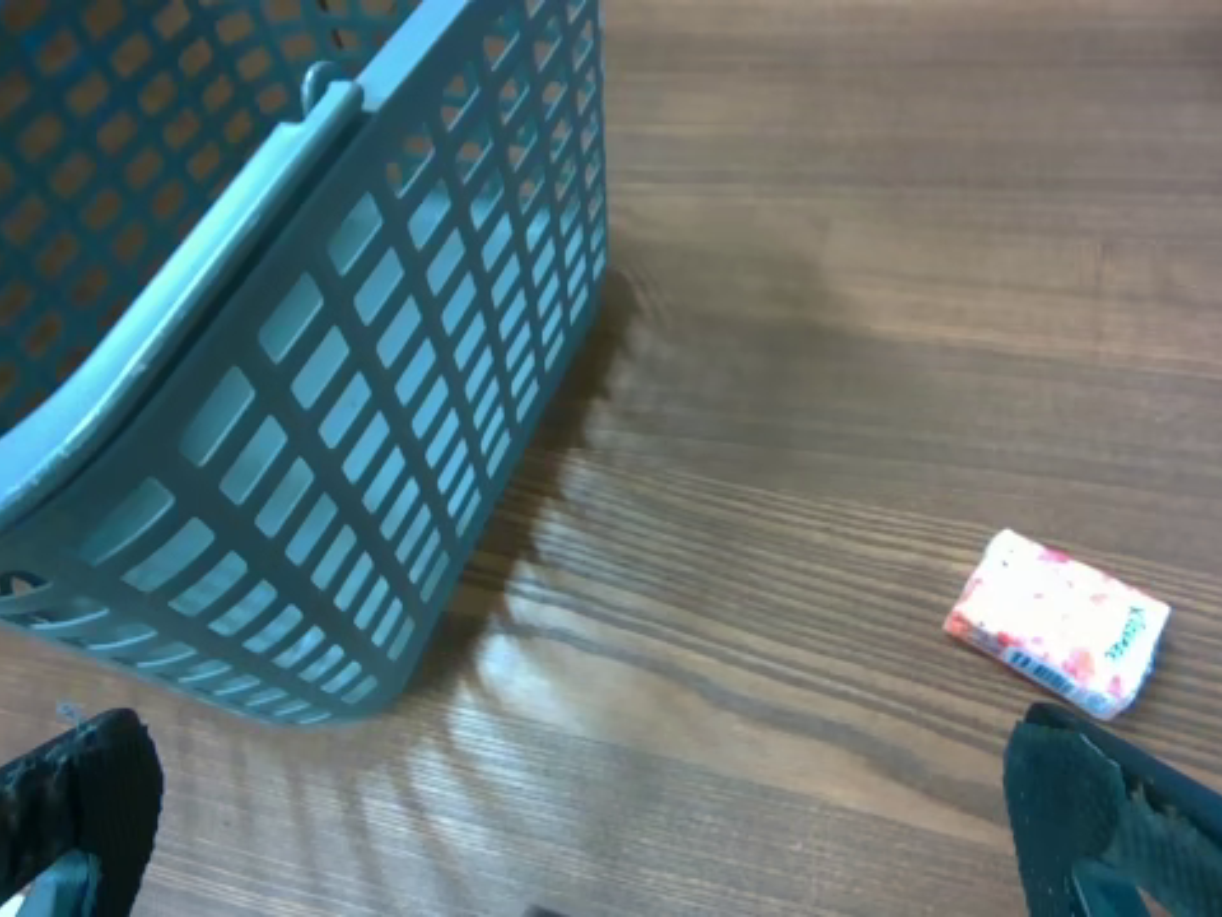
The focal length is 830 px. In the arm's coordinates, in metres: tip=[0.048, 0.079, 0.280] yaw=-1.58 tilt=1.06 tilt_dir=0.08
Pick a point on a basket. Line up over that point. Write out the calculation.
Basket: pixel (288, 314)
Spot straight below the gripper: below the picture
Gap right in the picture ≈ -0.095 m
Gap up in the picture ≈ 0.138 m
Picture right, in the arm's axes = (cos(yaw), sin(yaw)) = (cos(-1.58), sin(-1.58)) = (-0.009, -1.000)
Picture up, in the arm's axes = (-sin(yaw), cos(yaw)) = (1.000, -0.009)
Move = gap right × picture right + gap up × picture up = -0.095 × (-0.009, -1.000) + 0.138 × (1.000, -0.009) = (0.139, 0.094) m
Target = tip + move = (0.048, 0.079) + (0.139, 0.094) = (0.187, 0.173) m
Distance to move = √(0.139² + 0.094²) = 0.168 m
Lined up before the move (within 0.02 m)? 0.168 ≥ 0.02, so no
